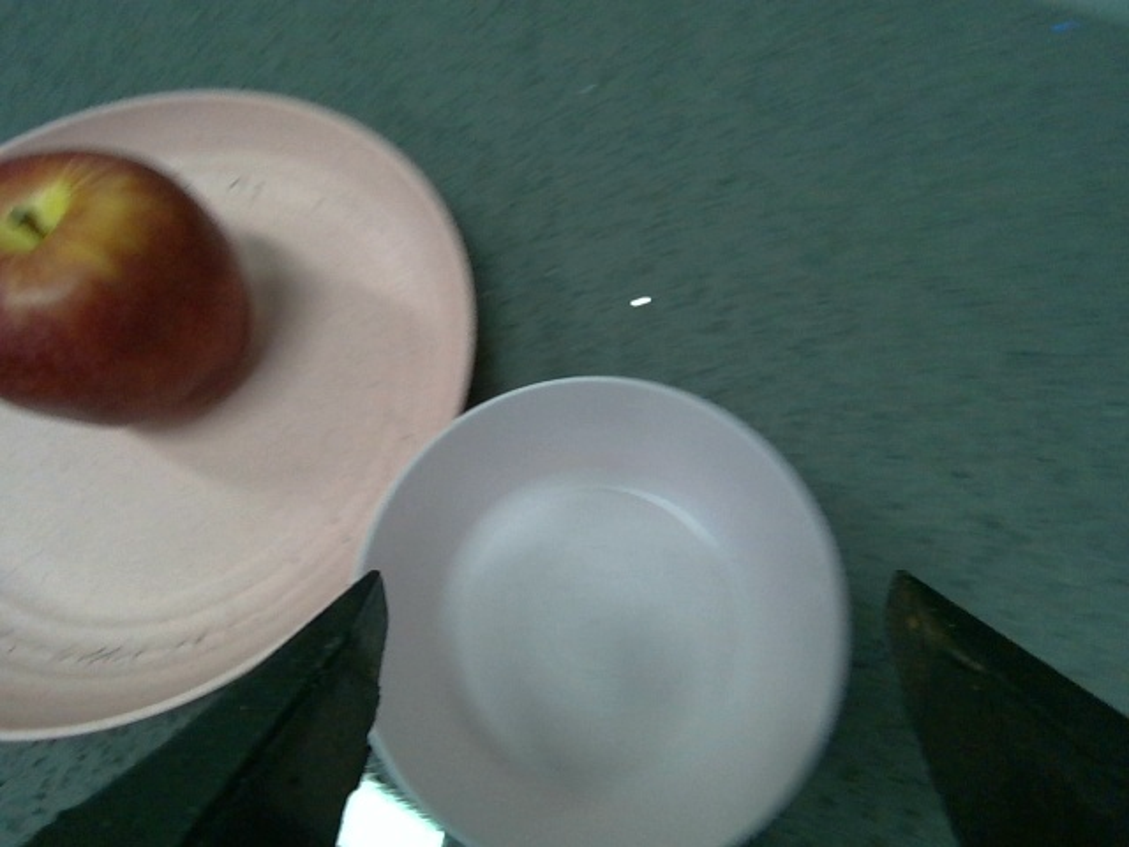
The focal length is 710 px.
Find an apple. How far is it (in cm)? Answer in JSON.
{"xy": [124, 286], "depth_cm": 18.6}
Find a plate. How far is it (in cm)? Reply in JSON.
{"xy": [166, 554], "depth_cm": 22.6}
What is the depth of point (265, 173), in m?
0.278
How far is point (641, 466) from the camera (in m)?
0.208
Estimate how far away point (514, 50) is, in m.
0.312
